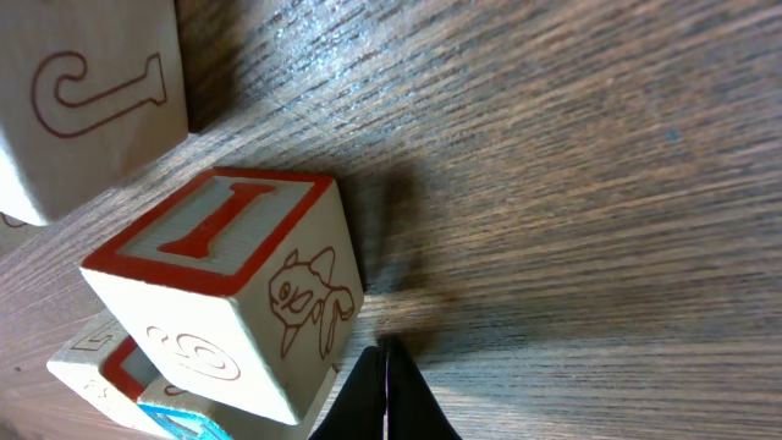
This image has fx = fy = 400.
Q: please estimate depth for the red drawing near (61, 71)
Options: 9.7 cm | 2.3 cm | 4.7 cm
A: 4.7 cm
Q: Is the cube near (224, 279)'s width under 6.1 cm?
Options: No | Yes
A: Yes
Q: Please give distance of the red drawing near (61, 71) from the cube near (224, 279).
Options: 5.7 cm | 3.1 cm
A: 3.1 cm
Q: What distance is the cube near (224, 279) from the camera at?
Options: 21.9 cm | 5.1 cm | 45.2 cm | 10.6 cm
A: 5.1 cm
